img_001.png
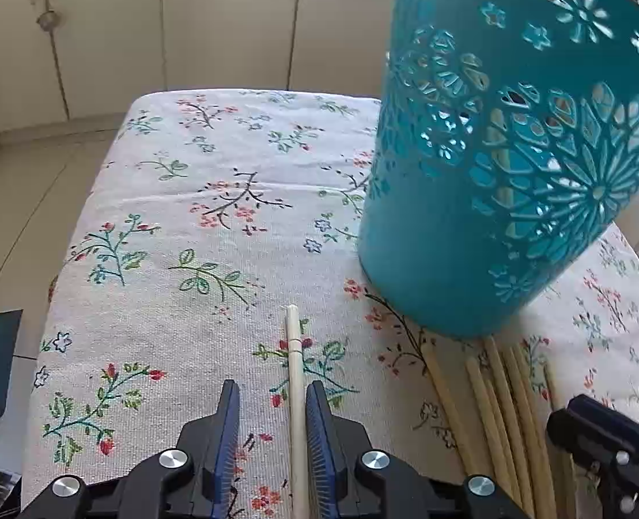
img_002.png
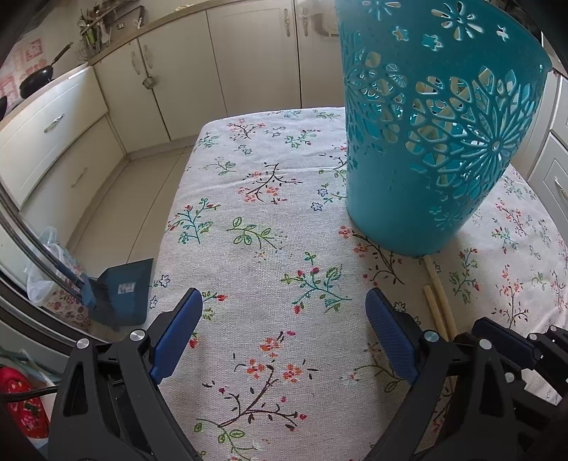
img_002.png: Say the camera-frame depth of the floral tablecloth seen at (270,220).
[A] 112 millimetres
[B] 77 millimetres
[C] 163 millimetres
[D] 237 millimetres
C
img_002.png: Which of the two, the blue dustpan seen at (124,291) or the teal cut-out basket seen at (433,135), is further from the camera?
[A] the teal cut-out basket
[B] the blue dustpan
B
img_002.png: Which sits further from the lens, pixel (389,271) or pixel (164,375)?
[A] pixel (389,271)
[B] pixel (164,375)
A
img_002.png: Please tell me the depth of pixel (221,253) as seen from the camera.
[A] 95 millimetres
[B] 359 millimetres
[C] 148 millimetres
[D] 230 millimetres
C
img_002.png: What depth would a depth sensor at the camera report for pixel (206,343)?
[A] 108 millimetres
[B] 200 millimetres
A
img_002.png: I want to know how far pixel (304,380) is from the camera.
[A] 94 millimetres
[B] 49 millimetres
A
